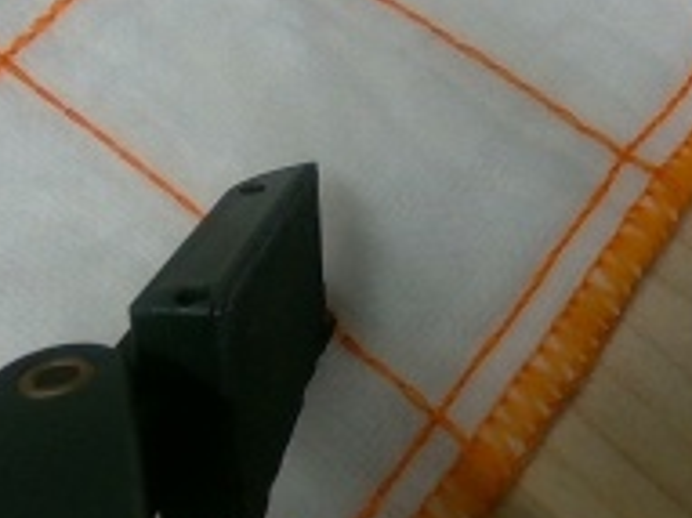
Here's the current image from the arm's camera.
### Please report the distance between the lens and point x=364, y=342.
11 centimetres

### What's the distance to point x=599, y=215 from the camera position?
11 centimetres

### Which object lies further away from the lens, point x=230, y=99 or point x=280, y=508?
Point x=230, y=99

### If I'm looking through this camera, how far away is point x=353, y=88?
12 centimetres

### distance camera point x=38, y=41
14 centimetres

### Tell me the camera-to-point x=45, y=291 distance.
12 centimetres

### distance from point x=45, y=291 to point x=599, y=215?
8 centimetres

